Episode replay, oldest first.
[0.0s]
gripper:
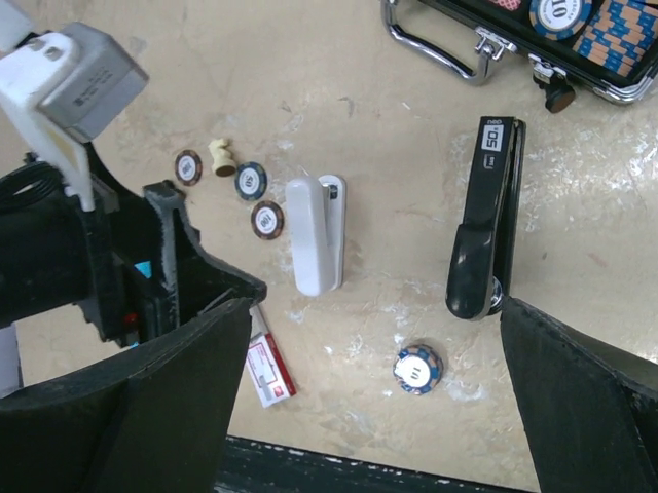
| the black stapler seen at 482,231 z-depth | 291 mm |
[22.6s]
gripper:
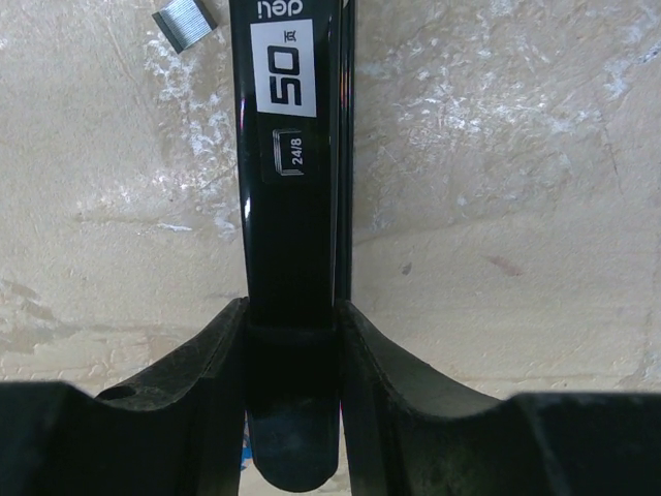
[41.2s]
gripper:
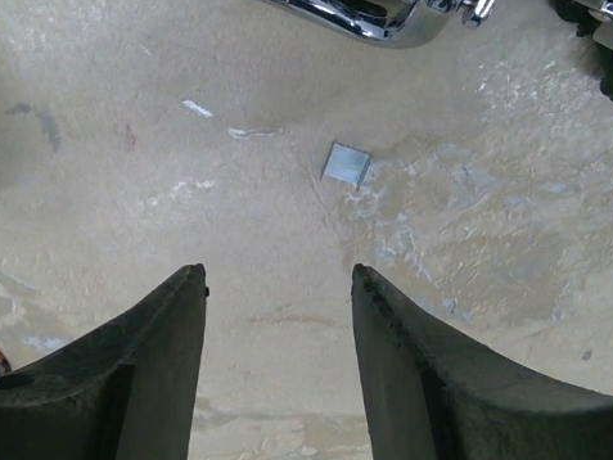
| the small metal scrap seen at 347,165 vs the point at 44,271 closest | the small metal scrap seen at 347,165 |
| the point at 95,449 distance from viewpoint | 64 mm |
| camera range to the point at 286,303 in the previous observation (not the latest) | 119 mm |
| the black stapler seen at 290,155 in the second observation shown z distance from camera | 104 mm |
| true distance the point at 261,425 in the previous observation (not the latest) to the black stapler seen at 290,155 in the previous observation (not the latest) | 78 mm |
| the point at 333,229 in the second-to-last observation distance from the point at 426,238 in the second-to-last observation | 64 mm |
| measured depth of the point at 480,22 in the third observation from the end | 299 mm |
